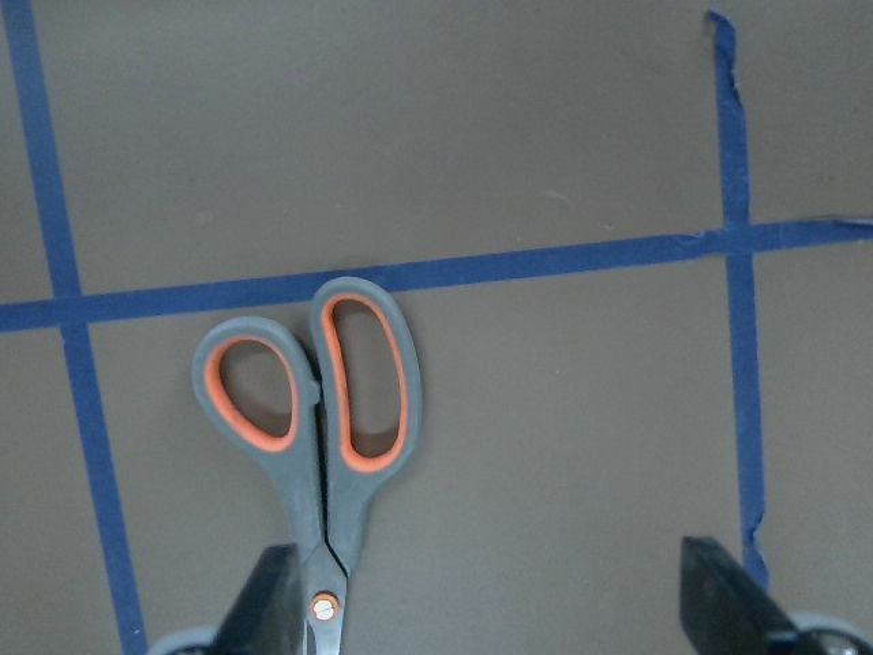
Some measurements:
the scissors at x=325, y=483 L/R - Left
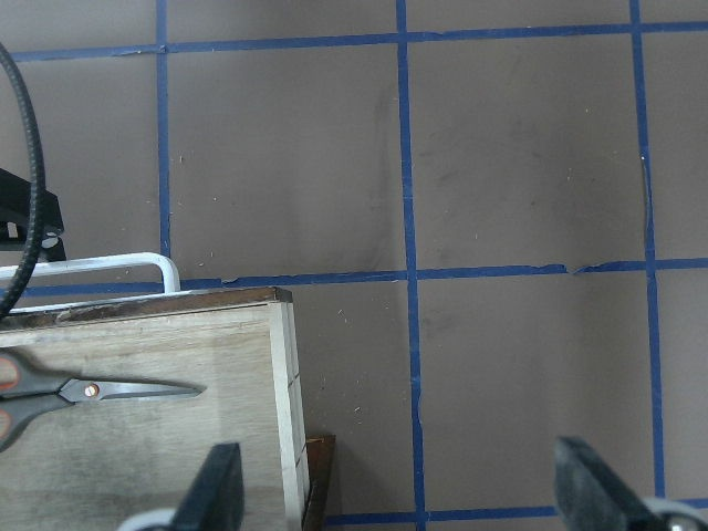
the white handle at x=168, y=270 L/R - Left
